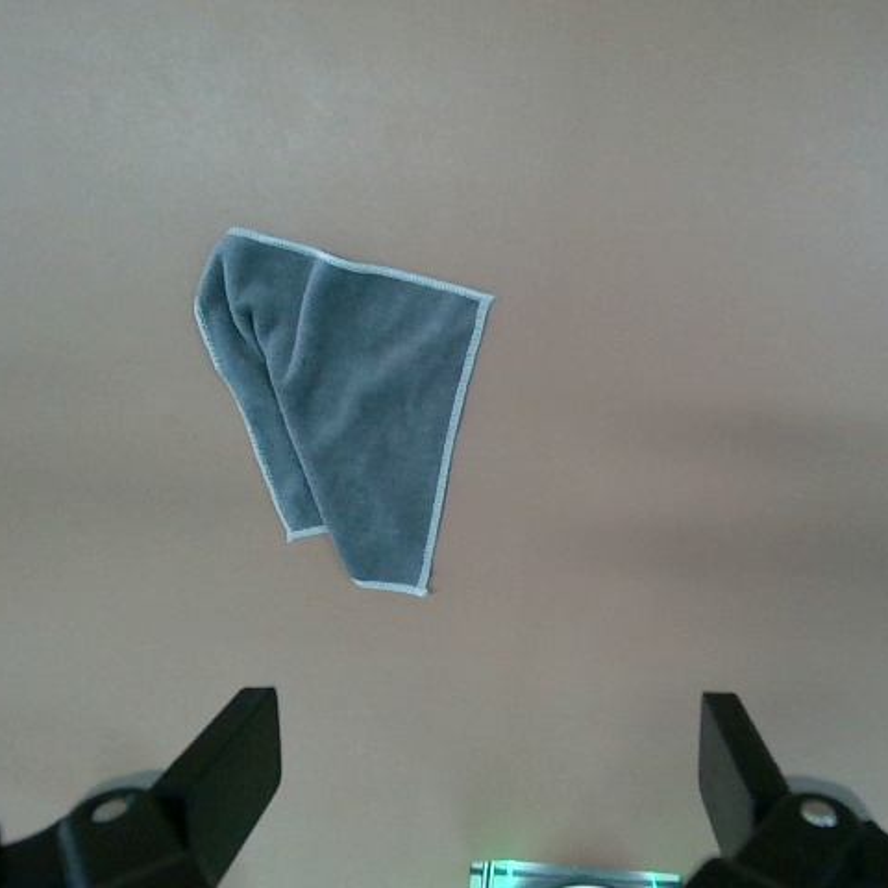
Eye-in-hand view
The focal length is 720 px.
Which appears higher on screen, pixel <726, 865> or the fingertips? the fingertips
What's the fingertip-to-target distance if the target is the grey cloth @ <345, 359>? 0.400 m
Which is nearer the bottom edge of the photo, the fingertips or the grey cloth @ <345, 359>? the fingertips
